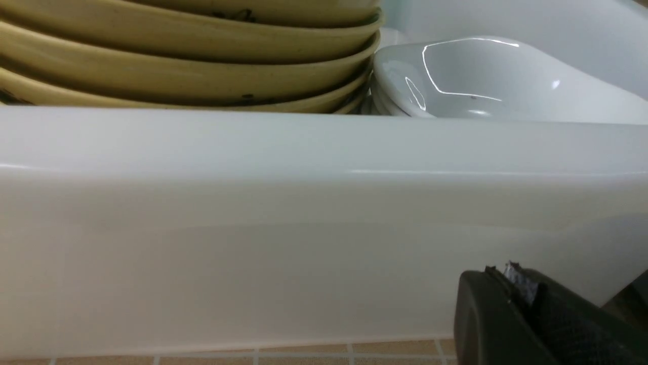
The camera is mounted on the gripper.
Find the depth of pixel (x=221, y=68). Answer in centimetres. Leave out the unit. 19.7
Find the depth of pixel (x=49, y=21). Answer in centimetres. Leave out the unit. 17.8
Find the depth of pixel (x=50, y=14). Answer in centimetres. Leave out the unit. 17.6
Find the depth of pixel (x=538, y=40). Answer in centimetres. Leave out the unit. 34.9
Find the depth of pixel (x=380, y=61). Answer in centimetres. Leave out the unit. 26.1
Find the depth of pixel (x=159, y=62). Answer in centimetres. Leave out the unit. 18.9
